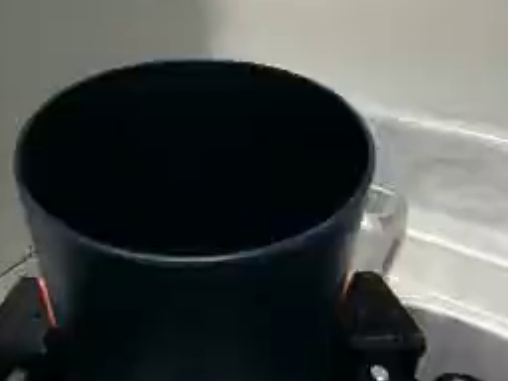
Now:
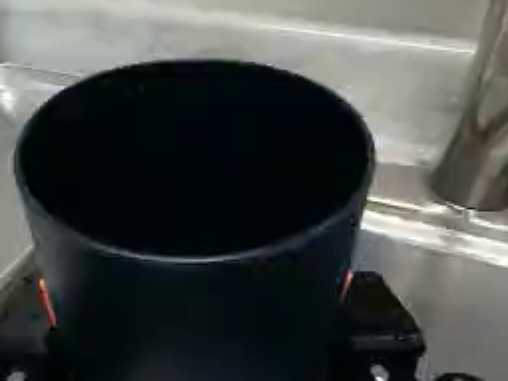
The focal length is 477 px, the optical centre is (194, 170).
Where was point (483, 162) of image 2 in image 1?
out of view
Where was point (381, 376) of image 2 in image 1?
on the gripper
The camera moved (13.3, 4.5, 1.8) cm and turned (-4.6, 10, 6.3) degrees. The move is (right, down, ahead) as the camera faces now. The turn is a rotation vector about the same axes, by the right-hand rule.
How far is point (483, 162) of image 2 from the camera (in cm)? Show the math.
Match in image 1: out of view, so can't triangulate
Estimated depth ~ 31.2 cm
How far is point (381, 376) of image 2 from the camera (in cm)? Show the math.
Match in image 1: it moves with the camera, so can't triangulate
Estimated depth ~ 12.2 cm
